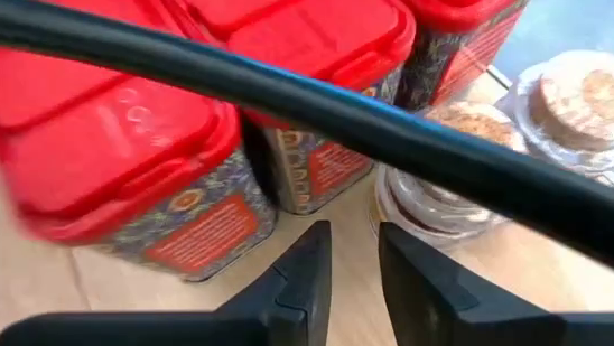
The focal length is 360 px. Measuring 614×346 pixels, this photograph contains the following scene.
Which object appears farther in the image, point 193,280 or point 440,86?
point 193,280

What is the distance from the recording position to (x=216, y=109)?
2.98 inches

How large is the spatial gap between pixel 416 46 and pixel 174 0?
0.206 ft

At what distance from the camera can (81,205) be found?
0.07 m

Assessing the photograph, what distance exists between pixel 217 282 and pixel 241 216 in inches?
1.89

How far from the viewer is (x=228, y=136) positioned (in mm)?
76

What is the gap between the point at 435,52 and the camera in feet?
0.32

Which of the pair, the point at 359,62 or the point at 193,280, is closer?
the point at 359,62

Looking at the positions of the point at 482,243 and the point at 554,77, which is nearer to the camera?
the point at 554,77

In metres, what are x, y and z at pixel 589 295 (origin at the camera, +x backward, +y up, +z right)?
(-0.135, -0.048, 0.110)

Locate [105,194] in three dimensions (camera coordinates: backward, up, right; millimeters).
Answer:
(-70, -4, -38)

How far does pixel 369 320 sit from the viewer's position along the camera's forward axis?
0.14 meters

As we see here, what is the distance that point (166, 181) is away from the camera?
0.07 meters

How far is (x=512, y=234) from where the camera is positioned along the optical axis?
0.476ft

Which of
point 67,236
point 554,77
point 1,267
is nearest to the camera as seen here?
point 67,236

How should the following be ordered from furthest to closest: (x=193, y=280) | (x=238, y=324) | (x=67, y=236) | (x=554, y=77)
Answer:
(x=193, y=280)
(x=554, y=77)
(x=67, y=236)
(x=238, y=324)

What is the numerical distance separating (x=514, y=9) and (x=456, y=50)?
23 millimetres

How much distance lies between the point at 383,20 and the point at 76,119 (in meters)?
0.07

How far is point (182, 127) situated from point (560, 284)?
0.15 meters

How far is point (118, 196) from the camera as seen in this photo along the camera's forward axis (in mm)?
71

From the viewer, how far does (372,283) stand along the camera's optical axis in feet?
0.46

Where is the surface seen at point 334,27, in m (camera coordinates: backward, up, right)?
(-0.081, 0.033, 0.006)

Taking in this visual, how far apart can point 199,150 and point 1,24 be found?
36 millimetres
